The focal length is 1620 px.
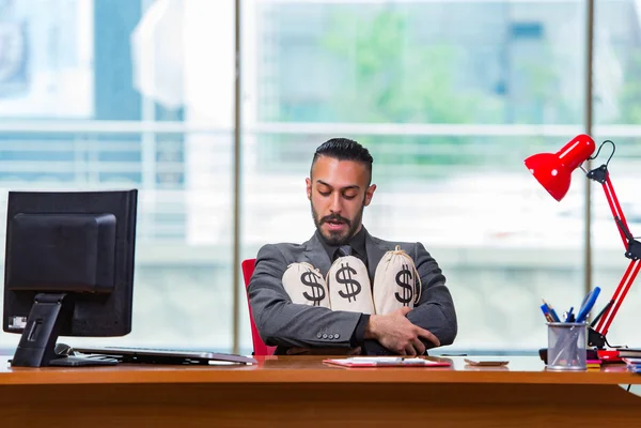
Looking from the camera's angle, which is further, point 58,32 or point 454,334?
point 58,32

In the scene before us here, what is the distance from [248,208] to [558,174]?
159 inches

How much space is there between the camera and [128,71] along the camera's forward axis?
8.01m

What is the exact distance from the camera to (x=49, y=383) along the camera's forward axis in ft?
11.3

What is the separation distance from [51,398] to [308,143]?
461 centimetres

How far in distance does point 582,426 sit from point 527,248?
461cm

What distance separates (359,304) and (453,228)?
3.38 metres

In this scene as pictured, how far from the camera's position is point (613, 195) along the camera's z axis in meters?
4.15

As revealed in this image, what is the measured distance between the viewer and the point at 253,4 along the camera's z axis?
809 centimetres

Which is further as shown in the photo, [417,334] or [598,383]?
[417,334]

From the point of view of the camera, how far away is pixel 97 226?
378 cm

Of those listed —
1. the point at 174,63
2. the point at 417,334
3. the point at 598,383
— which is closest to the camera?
the point at 598,383

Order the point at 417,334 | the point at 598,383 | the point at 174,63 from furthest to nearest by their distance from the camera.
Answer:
the point at 174,63 → the point at 417,334 → the point at 598,383

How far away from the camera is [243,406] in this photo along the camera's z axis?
3560 mm

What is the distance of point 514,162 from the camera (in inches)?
319

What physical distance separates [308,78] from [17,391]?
4.71 meters

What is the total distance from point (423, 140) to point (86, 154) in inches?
66.0

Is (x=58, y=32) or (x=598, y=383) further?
(x=58, y=32)

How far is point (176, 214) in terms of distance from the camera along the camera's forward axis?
316 inches

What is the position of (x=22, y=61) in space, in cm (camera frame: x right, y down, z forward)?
(-148, -76, 804)

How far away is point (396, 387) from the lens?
3.57 meters

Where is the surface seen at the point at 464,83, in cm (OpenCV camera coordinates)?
(72, -65, 810)

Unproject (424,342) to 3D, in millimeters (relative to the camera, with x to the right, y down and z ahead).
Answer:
(301, 372, 4681)
